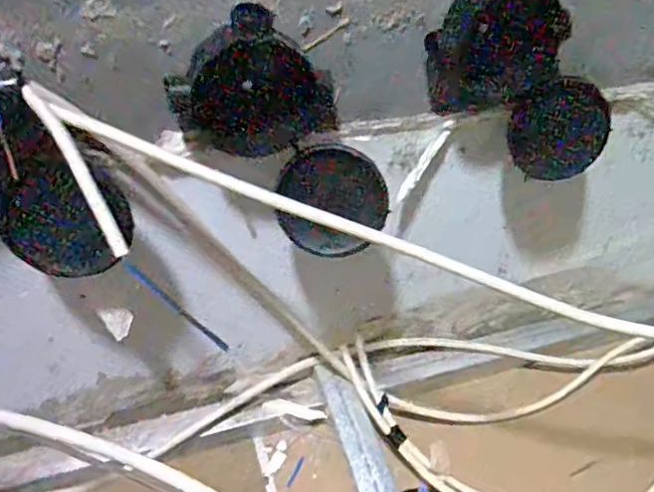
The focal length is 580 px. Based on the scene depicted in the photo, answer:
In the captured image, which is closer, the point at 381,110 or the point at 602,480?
the point at 381,110

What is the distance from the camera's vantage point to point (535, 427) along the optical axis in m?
0.659

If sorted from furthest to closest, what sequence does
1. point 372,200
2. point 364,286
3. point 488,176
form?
1. point 364,286
2. point 488,176
3. point 372,200

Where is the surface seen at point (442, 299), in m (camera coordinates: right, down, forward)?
(0.129, 0.060, 0.640)

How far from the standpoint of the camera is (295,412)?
2.046 ft

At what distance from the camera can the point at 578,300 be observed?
0.732 metres

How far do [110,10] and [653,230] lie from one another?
622 millimetres

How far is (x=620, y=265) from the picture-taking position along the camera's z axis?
709 mm

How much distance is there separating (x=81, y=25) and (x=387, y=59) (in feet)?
0.662

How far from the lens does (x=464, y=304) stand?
65.7 cm

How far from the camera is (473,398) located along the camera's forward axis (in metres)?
0.688

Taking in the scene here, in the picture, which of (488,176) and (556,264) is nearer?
(488,176)

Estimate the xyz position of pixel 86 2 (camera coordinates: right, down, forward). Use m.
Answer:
(-0.140, -0.141, 0.339)

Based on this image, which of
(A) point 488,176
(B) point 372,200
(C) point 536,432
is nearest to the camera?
(B) point 372,200

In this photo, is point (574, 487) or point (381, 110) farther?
point (574, 487)

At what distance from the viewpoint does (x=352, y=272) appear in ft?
1.854

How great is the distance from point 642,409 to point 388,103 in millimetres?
468

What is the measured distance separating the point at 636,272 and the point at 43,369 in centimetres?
69.0

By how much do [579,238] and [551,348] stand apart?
5.74 inches

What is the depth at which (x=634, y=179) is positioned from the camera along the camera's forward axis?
0.593 meters

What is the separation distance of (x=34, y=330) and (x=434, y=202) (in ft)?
1.181

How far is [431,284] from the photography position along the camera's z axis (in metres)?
0.619

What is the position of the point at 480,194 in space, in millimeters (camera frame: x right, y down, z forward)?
(144, -48, 533)
